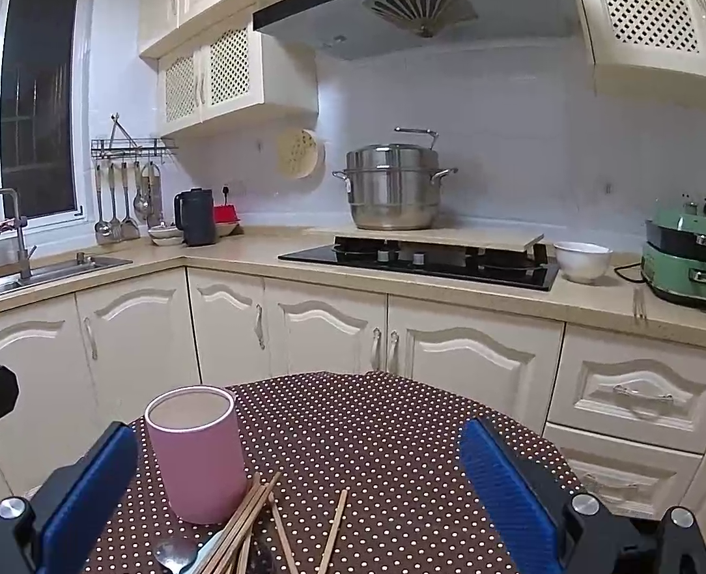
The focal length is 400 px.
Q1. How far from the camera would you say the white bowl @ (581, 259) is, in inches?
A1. approximately 31.8 in

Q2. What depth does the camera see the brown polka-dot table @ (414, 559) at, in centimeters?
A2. approximately 27.1 cm

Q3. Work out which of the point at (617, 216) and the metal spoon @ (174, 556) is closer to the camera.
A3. the metal spoon @ (174, 556)

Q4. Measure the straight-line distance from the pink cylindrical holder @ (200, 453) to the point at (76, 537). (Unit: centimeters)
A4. approximately 24.7 cm

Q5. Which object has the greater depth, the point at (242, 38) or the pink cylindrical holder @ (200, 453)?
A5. the point at (242, 38)

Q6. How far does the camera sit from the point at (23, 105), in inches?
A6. approximately 46.7 in

